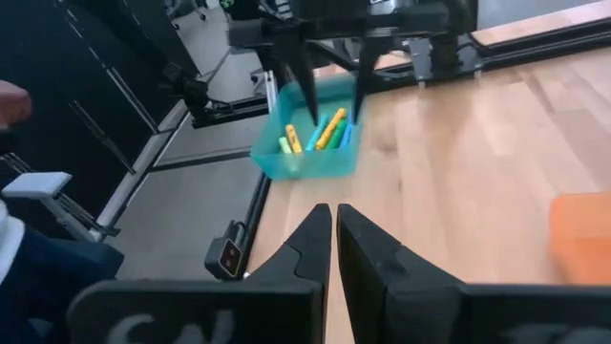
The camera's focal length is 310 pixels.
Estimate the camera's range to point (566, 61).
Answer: About 0.57 m
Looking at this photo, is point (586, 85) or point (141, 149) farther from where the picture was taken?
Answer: Point (141, 149)
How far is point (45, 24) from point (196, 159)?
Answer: About 1.34 m
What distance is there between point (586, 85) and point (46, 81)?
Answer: About 2.72 m
